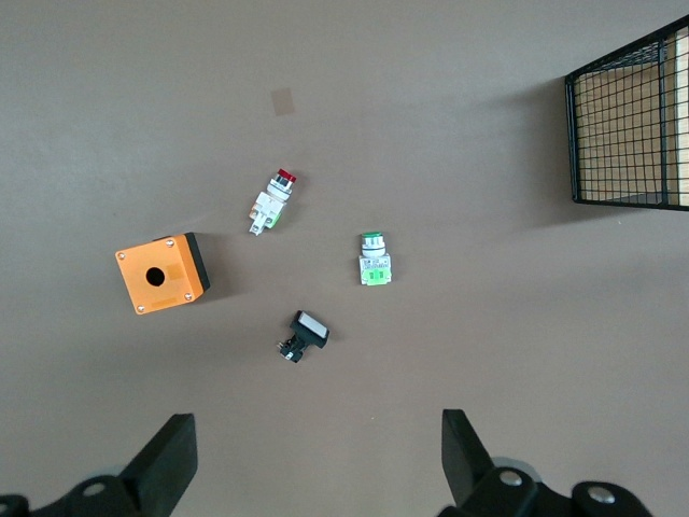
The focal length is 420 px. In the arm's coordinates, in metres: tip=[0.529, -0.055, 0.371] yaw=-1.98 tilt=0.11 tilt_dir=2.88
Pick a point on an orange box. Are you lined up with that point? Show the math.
Orange box: pixel (164, 271)
Where the gripper would land: (335, 253)
Gap right in the image ≈ -0.192 m
Gap up in the image ≈ -0.006 m
Image right, in the arm's axes = (cos(yaw), sin(yaw)) = (cos(-1.98), sin(-1.98)) = (-0.398, -0.917)
Image up, in the arm's axes = (-sin(yaw), cos(yaw)) = (0.917, -0.398)
Move = gap right · image right + gap up · image up = -0.192 · (-0.398, -0.917) + (-0.006) · (0.917, -0.398) = (0.071, 0.178) m
Target = tip + move = (0.529, -0.055) + (0.071, 0.178) = (0.600, 0.123) m
Length of the move = √(0.071² + 0.178²) = 0.192 m
Lined up (within 0.02 m)? 0.192 ≥ 0.02, so no
